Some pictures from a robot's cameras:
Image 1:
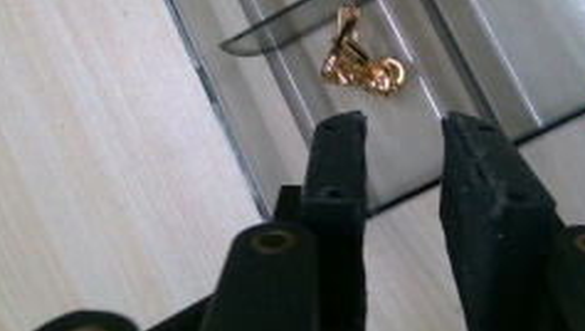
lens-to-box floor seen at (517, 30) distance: 16 cm
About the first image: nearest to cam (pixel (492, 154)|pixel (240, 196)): pixel (492, 154)
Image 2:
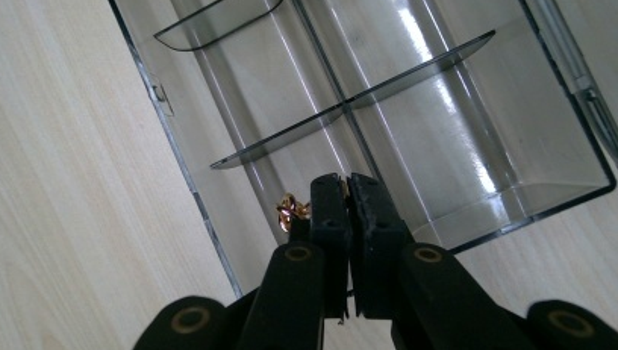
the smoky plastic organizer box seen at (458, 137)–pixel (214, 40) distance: 12 cm
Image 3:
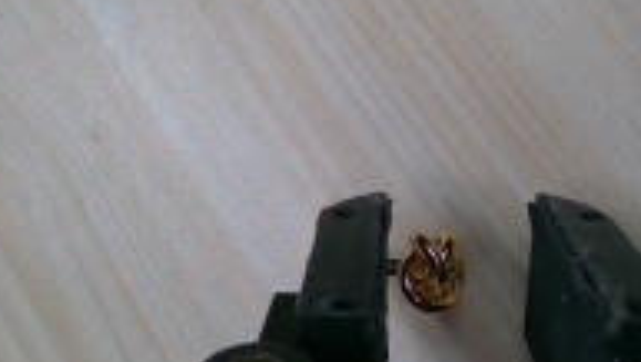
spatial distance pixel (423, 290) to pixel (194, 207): 4 cm
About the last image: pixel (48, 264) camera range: 14 cm
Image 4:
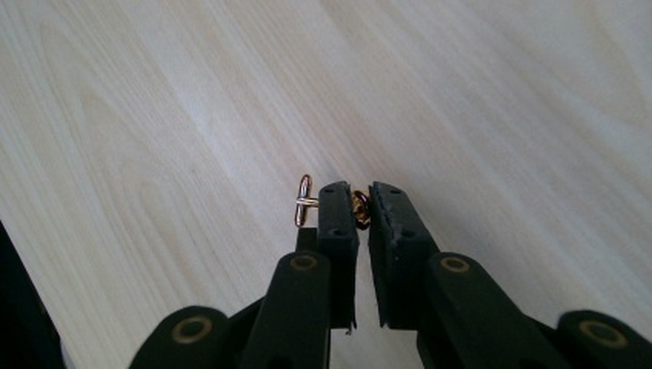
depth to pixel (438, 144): 12 cm
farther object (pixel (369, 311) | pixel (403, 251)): pixel (369, 311)
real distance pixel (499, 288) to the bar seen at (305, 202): 8 cm
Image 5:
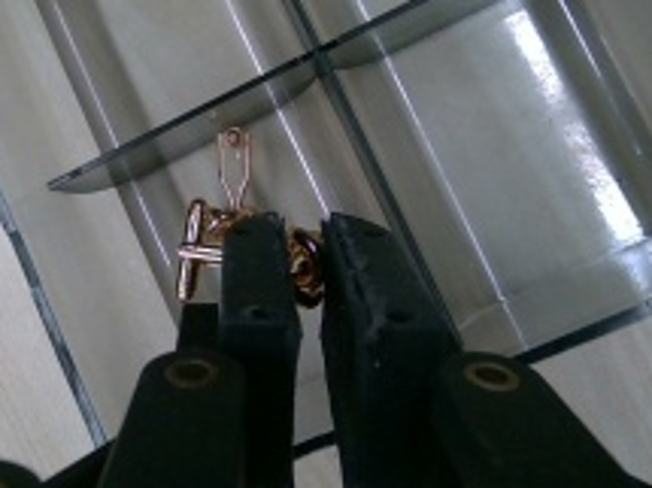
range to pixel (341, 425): 8 cm
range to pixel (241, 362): 8 cm
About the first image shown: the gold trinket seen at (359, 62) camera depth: 16 cm
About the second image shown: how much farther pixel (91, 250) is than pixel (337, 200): 8 cm
